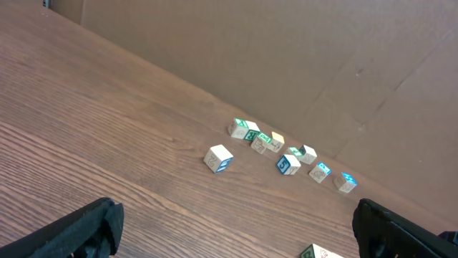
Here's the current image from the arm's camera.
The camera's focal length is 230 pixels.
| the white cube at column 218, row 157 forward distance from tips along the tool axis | 23 cm. |
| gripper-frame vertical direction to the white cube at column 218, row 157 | Down. |
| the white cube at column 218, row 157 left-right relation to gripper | Left. |
